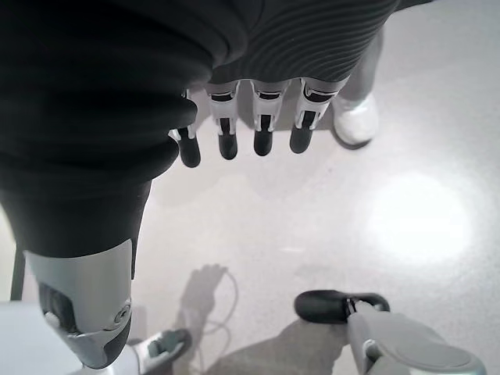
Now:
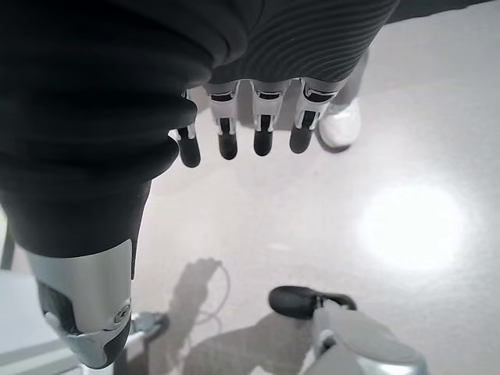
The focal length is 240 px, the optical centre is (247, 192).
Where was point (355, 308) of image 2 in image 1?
[388, 308]
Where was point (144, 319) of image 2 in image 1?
[167, 337]
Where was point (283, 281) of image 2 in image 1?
[308, 285]
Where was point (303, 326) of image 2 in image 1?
[333, 331]
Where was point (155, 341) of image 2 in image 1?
[178, 359]
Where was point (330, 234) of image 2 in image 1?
[351, 232]
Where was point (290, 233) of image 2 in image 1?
[309, 235]
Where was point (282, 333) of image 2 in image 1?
[312, 340]
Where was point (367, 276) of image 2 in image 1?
[395, 272]
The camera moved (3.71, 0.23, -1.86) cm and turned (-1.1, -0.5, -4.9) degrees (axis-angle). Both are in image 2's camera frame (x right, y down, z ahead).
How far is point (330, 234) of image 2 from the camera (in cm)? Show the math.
In image 1: (351, 232)
Lens distortion: small
With the camera's turn undone = (351, 232) rotated by (1.1, 0.5, 4.9) degrees = (350, 236)
Parallax in x = 350 − 330 = 20 px
Pixels from centre = 350 − 247 = 103 px
Depth = (focal length × move right − pixels from centre × move ahead) / parallax = (240 × 3.71 − 103 × (-1.86)) / 20 = (890.4 − (-191.58)) / 20 = 1081.98 / 20 = 54.1 cm
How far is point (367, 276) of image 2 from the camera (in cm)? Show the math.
In image 1: (395, 272)
Lens distortion: small
With the camera's turn undone = (395, 272) rotated by (1.1, 0.5, 4.9) degrees = (390, 280)
Parallax in x = 390 − 367 = 23 px
Pixels from centre = 390 − 247 = 143 px
Depth = (focal length × move right − pixels from centre × move ahead) / parallax = (240 × 3.71 − 143 × (-1.86)) / 23 = (890.4 − (-265.98)) / 23 = 1156.38 / 23 = 50.3 cm
